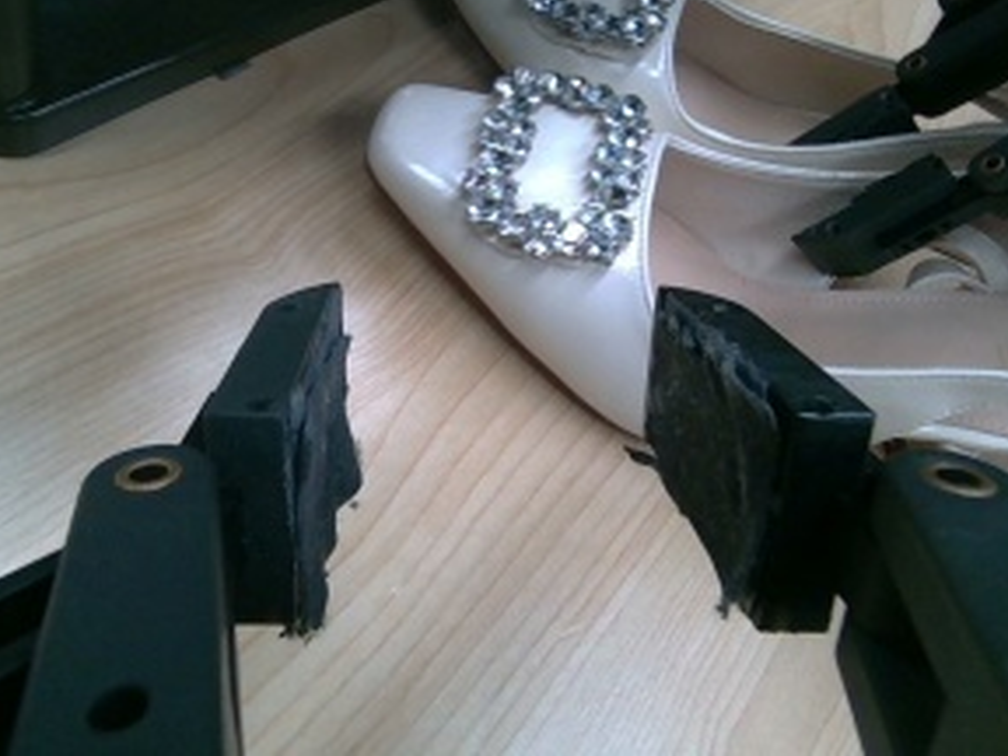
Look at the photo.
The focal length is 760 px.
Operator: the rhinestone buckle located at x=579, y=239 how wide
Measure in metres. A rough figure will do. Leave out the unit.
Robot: 0.04
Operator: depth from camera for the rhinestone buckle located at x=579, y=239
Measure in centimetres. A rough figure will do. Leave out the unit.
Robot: 18
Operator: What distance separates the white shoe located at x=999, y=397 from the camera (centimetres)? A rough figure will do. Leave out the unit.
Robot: 19
